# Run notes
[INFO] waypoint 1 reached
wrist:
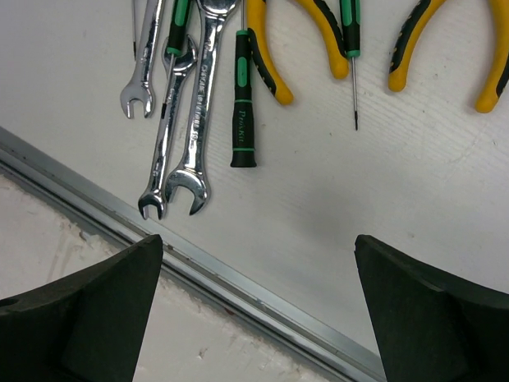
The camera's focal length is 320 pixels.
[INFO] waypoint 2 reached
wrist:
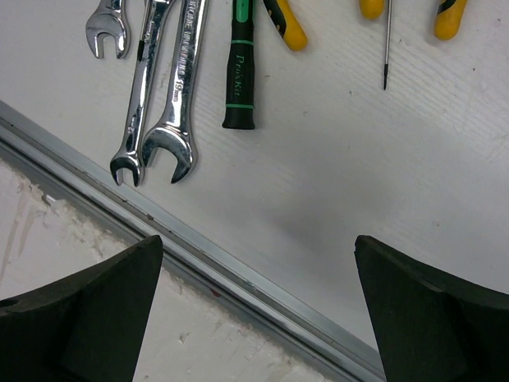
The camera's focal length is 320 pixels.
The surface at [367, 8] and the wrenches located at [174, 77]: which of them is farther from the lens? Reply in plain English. Comparing the surface at [367, 8] with the wrenches located at [174, 77], the object at greater depth is the wrenches located at [174, 77].
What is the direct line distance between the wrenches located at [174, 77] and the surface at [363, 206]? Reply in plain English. The segment joining the wrenches located at [174, 77] and the surface at [363, 206] has a length of 0.143 meters.
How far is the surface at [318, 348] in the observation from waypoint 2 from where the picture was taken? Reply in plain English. Relative to the camera, the surface at [318, 348] in the observation from waypoint 2 sits at a depth of 0.236 meters.
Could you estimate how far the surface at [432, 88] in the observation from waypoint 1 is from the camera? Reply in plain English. In camera coordinates, the surface at [432, 88] in the observation from waypoint 1 has a depth of 0.214 meters.
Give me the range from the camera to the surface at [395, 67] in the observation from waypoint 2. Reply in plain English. The depth of the surface at [395, 67] in the observation from waypoint 2 is 0.176 meters.
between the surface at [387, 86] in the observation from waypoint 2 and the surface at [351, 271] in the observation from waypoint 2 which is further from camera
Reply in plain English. Between the surface at [387, 86] in the observation from waypoint 2 and the surface at [351, 271] in the observation from waypoint 2, the object deeper in the scene is the surface at [351, 271] in the observation from waypoint 2.
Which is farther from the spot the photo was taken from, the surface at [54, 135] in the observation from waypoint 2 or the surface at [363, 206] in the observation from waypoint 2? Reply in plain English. Comparing the surface at [363, 206] in the observation from waypoint 2 and the surface at [54, 135] in the observation from waypoint 2, the more distant object is the surface at [54, 135] in the observation from waypoint 2.
